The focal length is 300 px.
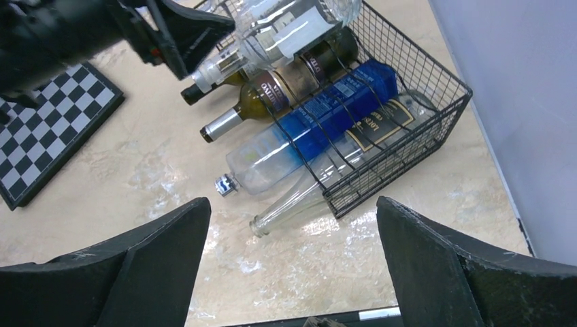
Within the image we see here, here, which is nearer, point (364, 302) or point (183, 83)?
point (364, 302)

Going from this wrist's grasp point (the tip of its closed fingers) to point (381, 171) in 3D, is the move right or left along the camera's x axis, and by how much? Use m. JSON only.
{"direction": "right", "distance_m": 0.110}

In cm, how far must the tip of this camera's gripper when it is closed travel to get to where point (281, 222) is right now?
27.6

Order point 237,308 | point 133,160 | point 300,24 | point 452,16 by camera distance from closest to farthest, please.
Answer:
point 300,24 → point 237,308 → point 452,16 → point 133,160

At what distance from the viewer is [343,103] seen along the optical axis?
422 mm

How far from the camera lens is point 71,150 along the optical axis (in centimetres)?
60.6

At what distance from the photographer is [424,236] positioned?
93 mm

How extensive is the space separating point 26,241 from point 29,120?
269mm

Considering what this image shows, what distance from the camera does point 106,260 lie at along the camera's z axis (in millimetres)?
81

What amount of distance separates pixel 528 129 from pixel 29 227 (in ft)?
2.87

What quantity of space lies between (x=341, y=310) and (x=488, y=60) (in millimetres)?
426

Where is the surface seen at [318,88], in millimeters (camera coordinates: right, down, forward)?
(40, -133, 495)

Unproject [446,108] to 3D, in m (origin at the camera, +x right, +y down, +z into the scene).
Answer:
(0.167, -0.065, 0.323)

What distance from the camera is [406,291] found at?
92 mm

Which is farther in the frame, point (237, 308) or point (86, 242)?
point (86, 242)

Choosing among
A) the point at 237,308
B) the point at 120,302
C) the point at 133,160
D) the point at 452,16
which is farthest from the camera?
the point at 133,160

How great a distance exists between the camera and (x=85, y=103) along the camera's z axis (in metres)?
0.63

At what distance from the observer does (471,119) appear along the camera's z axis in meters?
0.46

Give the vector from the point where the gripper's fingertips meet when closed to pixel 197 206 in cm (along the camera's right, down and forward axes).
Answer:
(-4.3, -0.8, -0.9)

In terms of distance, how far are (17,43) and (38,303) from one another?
27.2 cm

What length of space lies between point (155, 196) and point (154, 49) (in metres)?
0.33

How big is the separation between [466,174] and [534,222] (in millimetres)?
102

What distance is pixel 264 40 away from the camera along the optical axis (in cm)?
38.4

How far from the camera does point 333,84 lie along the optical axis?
45.2 cm

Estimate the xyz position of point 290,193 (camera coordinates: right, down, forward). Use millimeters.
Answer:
(-6, 37, 422)

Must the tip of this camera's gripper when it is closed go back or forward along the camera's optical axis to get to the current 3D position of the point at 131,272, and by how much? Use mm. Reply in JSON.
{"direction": "back", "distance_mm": 57}

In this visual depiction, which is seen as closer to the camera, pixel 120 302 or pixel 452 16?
pixel 120 302
